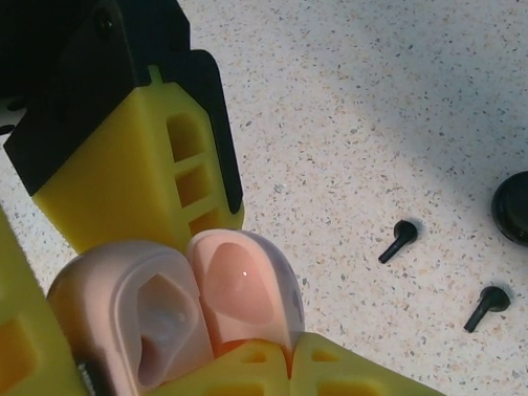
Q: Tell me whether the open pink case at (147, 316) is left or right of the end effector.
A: For the open pink case at (147, 316), it's left.
